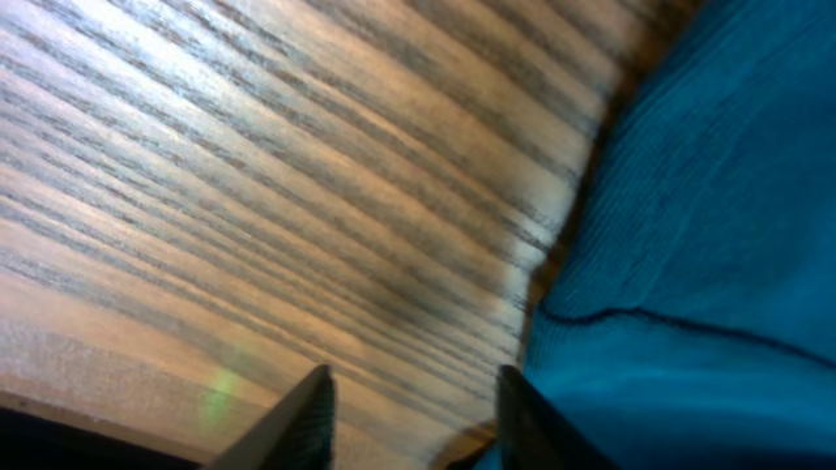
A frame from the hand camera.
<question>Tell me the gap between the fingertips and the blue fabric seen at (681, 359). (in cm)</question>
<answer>From the end effector fingertips to the blue fabric seen at (681, 359) it is 6.7 cm.</answer>
